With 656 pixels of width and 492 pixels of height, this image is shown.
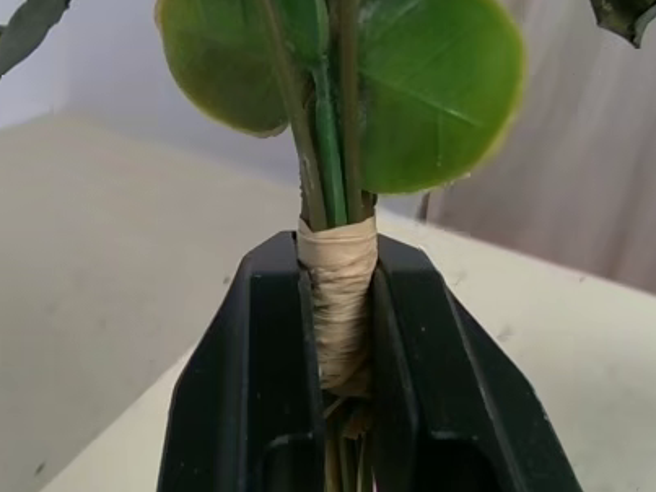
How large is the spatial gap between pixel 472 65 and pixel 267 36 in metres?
0.02

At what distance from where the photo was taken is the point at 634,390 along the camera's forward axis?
1.531 feet

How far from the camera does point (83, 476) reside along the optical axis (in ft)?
1.02

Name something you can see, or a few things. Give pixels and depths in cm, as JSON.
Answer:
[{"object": "taped stem", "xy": [337, 303], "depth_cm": 8.3}]

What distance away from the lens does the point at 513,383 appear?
71 mm

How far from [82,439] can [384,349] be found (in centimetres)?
30.3

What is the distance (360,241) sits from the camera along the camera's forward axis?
0.08 metres

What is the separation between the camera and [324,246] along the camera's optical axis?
81mm

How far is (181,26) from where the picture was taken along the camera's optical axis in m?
0.08

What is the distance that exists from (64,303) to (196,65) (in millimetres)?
380

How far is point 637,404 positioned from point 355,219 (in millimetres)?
435

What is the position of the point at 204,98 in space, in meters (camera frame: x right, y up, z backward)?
(-0.016, 0.020, -0.084)

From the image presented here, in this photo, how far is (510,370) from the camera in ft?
0.24

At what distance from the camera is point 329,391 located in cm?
8.5

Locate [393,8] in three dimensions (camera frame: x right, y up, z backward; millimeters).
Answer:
(8, 28, -75)
